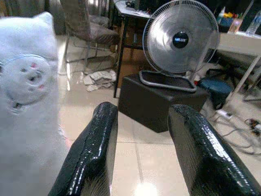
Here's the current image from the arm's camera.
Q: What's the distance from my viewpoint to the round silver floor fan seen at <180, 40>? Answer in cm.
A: ~91.9 cm.
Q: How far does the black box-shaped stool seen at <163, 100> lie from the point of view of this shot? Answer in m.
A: ~0.965 m.
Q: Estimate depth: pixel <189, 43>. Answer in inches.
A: ~36.6 in.
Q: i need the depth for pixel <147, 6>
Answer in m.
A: ~1.210 m.
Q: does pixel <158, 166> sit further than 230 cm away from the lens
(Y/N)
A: N.
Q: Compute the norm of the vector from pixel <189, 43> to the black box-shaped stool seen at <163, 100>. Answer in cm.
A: ~35.5 cm.
